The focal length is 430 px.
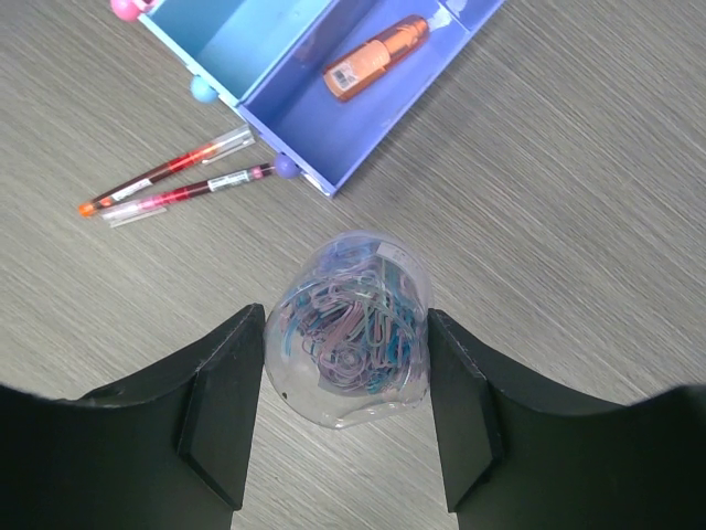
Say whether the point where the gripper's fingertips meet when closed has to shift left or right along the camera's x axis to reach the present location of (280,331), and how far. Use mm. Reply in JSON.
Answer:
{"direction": "left", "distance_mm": 21}

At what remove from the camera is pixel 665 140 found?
0.33m

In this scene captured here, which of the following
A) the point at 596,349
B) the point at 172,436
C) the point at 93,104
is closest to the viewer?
the point at 172,436

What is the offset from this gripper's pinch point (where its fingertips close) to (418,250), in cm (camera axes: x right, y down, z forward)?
(5.2, -2.9, 18.6)

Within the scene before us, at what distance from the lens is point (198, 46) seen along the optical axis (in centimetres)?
31.1

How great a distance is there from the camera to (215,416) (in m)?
0.09

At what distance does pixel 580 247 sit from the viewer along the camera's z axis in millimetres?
339

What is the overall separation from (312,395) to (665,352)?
0.34 meters

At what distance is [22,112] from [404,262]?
1.086 ft

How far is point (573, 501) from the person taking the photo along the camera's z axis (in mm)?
54

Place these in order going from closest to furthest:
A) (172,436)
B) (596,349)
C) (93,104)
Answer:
(172,436)
(93,104)
(596,349)

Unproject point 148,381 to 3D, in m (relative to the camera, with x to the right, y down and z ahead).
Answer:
(-0.039, 0.022, 0.081)

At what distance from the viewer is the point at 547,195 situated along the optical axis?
33.5 centimetres

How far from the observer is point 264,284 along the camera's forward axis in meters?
0.34

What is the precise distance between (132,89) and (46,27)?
0.08 m

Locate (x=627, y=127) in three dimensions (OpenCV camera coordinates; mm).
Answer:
(212, -106, 333)

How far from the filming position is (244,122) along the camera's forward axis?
32.5cm

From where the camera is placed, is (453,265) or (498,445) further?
(453,265)

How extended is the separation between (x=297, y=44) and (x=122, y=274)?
0.21 metres

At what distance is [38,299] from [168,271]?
10.4 cm

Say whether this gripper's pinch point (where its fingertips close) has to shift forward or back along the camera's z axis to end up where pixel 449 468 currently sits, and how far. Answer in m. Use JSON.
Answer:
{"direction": "back", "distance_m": 0.040}

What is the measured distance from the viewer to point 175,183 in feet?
1.07

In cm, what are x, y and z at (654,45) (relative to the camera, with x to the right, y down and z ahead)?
(23.1, -16.8, 32.9)

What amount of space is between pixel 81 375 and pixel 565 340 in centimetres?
38.5

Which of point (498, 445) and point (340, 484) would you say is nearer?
point (498, 445)

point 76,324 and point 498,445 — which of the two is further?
point 76,324

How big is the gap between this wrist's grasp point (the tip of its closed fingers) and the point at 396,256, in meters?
0.03
